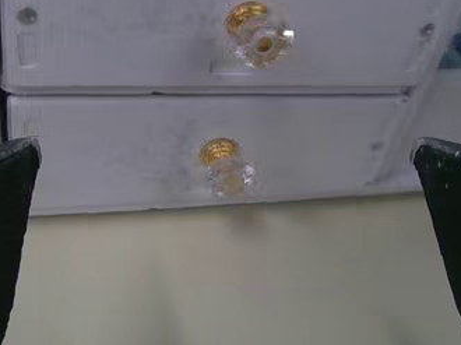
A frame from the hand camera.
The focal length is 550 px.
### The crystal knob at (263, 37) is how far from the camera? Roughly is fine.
17 cm

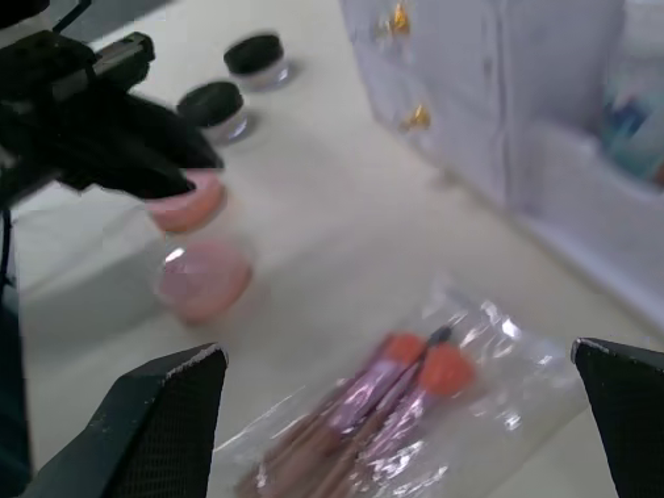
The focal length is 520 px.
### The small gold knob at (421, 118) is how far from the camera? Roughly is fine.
28 cm

